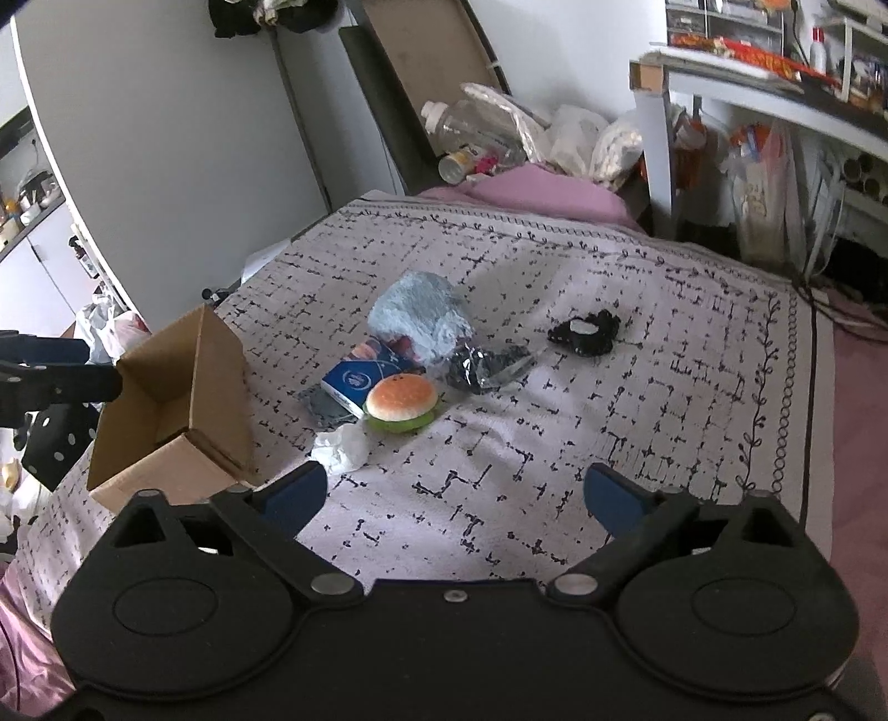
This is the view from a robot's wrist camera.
Which side of the image centre has room free of the open cardboard box @ column 172, row 400, left or right?
Answer: right
Would pushing the white crumpled tissue @ column 339, row 450 to the right, as seen from the camera, move it toward the black scrunchie @ column 584, row 331?
Answer: yes
After swapping the positions of the black scrunchie @ column 584, row 331 and the white crumpled tissue @ column 339, row 450 in an editor, which side of the black scrunchie @ column 584, row 331 is the white crumpled tissue @ column 339, row 450 on, left or right?
Answer: right
Stitching this image onto the right end of a panorama, would the open cardboard box @ column 172, row 400 sit nearer the stitch line than the far edge?
Answer: yes
